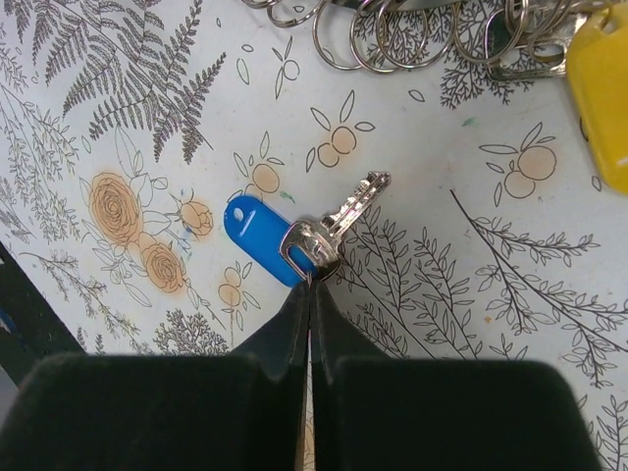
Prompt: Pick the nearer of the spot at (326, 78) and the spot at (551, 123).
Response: The spot at (551, 123)

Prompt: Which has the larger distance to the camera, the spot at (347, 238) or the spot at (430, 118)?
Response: The spot at (347, 238)

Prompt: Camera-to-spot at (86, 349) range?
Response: 25.6 cm

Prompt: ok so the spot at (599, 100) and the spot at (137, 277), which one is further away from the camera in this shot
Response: The spot at (137, 277)

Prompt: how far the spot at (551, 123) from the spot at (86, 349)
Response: 28.6 cm

